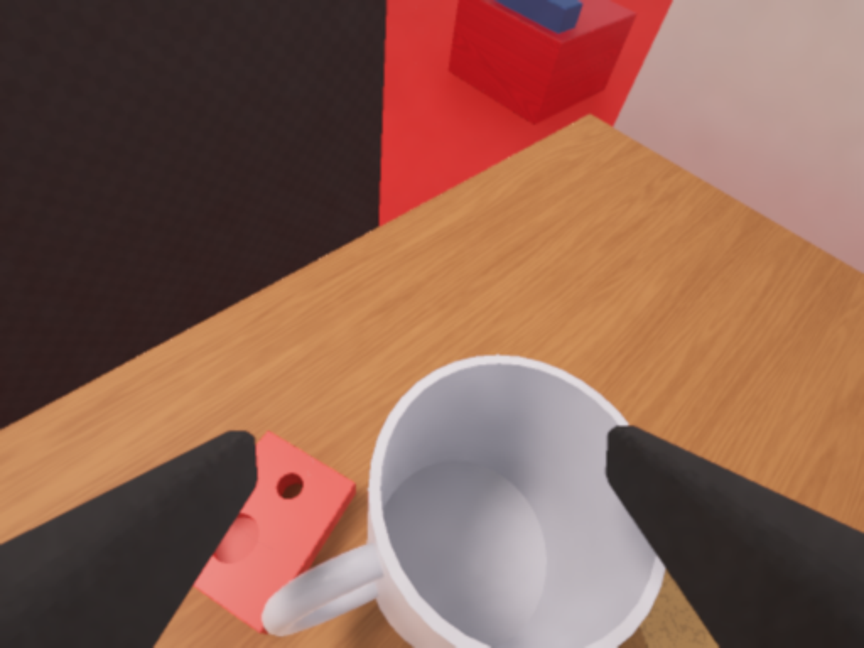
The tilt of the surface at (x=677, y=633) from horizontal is 0 deg.
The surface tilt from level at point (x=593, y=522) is 90 deg.
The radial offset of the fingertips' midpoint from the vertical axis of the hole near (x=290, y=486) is 56 millimetres.
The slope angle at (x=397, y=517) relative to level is 0 deg.
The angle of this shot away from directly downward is 36 deg.
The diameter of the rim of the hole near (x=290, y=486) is 12 millimetres.
